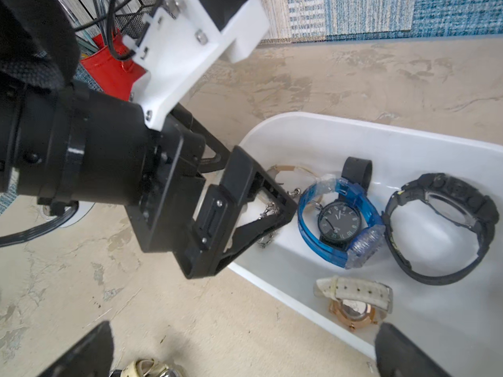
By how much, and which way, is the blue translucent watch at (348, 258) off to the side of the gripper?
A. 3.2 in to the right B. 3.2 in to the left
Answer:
A
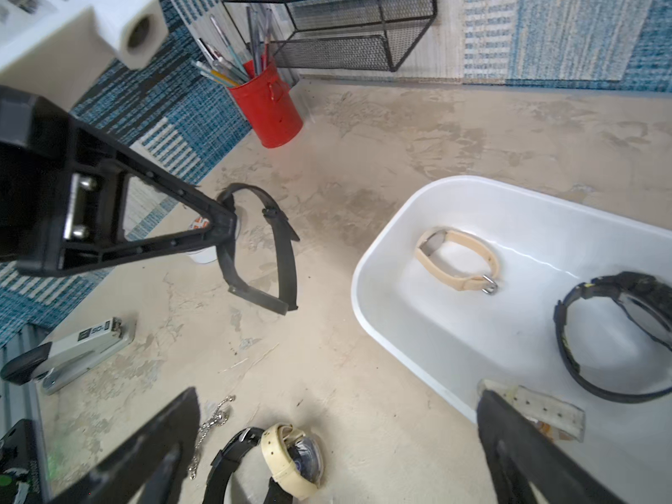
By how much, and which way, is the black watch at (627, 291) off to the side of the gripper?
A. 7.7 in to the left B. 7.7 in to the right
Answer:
B
